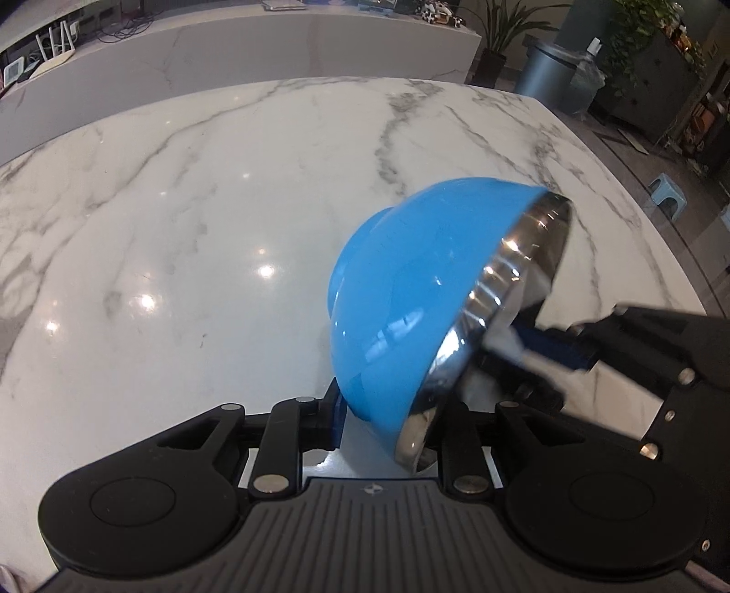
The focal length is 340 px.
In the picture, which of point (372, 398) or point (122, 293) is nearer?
point (372, 398)

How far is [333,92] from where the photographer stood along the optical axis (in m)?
0.343

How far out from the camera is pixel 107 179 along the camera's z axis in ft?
0.730

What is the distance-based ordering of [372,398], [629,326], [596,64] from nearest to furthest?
1. [372,398]
2. [629,326]
3. [596,64]

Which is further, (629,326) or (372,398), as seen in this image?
(629,326)

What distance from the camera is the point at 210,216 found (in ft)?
0.727

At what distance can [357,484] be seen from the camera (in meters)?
0.061

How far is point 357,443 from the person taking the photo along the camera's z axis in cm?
16.7

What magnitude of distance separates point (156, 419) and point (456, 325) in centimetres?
16.4

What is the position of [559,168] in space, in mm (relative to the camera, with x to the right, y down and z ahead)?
(242, -175, 367)

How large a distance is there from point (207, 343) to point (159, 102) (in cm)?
32.3

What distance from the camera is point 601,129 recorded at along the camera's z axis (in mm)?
1725

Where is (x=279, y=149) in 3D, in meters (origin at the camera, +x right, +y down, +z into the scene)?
(-0.081, -0.136, 0.271)

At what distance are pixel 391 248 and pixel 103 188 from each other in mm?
282

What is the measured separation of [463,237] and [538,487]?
62mm

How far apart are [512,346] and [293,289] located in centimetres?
13.1

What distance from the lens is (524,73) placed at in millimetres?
1332

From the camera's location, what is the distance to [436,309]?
8.0 cm

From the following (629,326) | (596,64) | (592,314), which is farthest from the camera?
(596,64)

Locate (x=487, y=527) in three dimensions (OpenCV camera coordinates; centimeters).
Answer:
(2.0, 3.9, 4.8)

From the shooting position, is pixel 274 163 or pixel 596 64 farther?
pixel 596 64

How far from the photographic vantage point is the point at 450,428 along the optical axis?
3.22 inches

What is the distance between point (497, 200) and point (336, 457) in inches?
5.53
